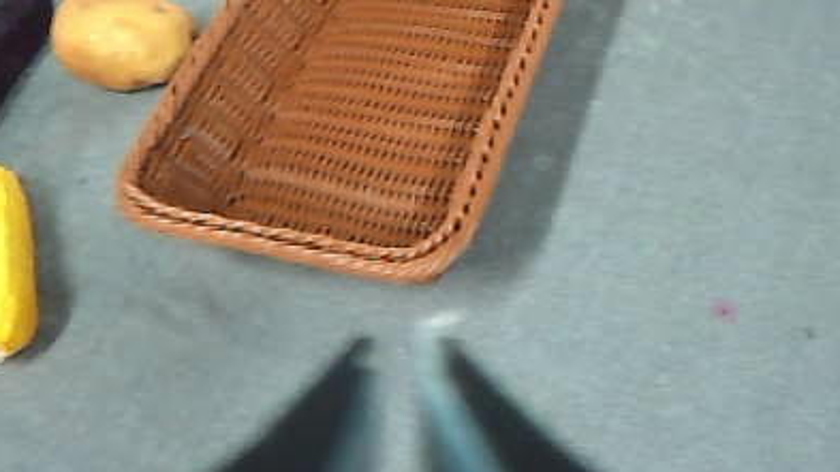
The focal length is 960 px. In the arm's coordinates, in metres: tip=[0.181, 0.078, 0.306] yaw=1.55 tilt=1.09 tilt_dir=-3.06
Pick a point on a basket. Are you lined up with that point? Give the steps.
Basket: at (377, 65)
Going straight down, the gripper lands: below the picture
Gap right in the picture ≈ -0.072 m
Gap up in the picture ≈ 0.346 m
Picture right, in the arm's axes = (cos(yaw), sin(yaw)) = (cos(1.55), sin(1.55)) = (0.021, 1.000)
Picture up, in the arm's axes = (-sin(yaw), cos(yaw)) = (-1.000, 0.021)
Move = gap right · picture right + gap up · picture up = -0.072 · (0.021, 1.000) + 0.346 · (-1.000, 0.021) = (-0.348, -0.065) m
Goal = tip + move = (0.181, 0.078) + (-0.348, -0.065) = (-0.167, 0.013) m
Length of the move = √((-0.348)² + (-0.065)²) = 0.354 m
Lined up (within 0.02 m)? 0.354 ≥ 0.02, so no
